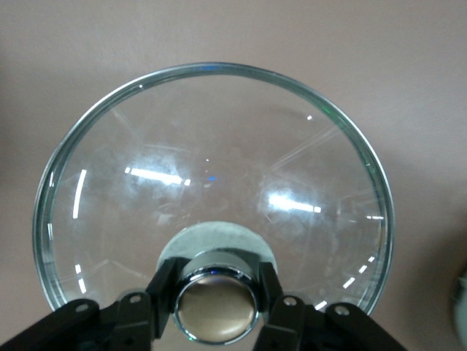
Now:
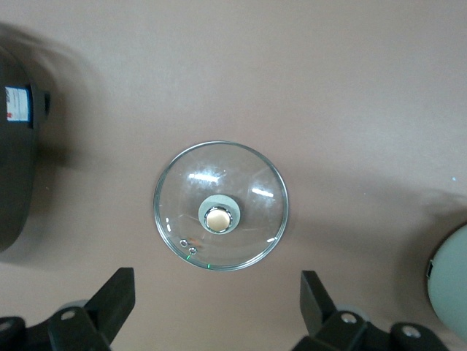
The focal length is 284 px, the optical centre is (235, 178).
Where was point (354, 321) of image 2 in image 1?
on the gripper
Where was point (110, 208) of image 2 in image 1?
[23, 206]
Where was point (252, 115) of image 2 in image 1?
hidden
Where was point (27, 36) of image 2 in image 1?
out of view
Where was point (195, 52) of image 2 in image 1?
out of view
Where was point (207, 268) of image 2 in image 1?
hidden
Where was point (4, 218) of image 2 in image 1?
out of view
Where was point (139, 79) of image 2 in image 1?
[41, 20]
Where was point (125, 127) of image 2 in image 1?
[30, 94]
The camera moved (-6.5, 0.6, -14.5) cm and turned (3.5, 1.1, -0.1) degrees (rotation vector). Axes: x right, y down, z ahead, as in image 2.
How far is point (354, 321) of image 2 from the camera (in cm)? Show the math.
In image 1: it moves with the camera, so can't triangulate
Estimated depth ≈ 10.3 cm
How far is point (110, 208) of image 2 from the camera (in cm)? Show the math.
In image 1: (23, 206)
Lens distortion: small
Without the rotation = (23, 206) rotated by (-3.5, -1.1, 0.1) degrees = (13, 224)
Parallax in x = 13 - 110 = -97 px
Pixels from centre = 13 - 235 = -222 px
Depth = (focal length × move right - pixels from centre × move ahead) / parallax = (284 × (-6.5) - (-222) × (-14.5)) / (-97) = (-1846 - 3219) / (-97) = -5065 / (-97) = 52.2 cm
